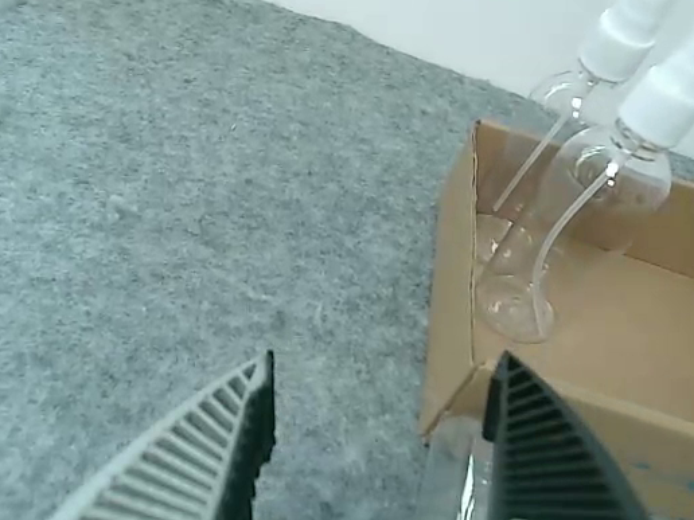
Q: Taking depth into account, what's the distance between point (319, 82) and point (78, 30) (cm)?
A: around 15.4 cm
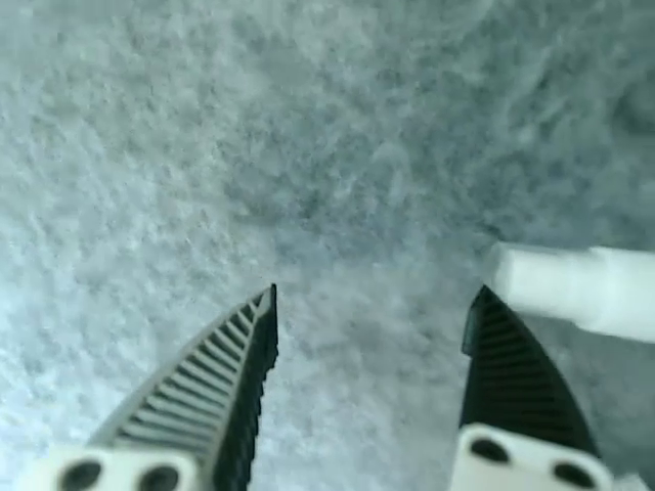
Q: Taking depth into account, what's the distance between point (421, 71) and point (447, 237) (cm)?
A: around 5.1 cm
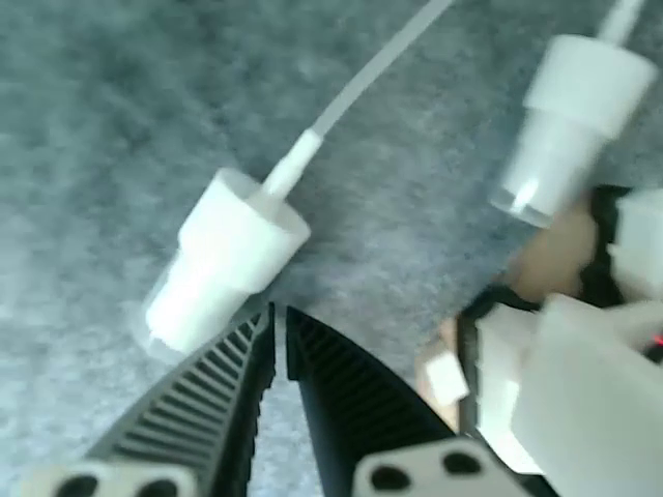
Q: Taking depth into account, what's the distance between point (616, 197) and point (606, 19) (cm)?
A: around 5.3 cm
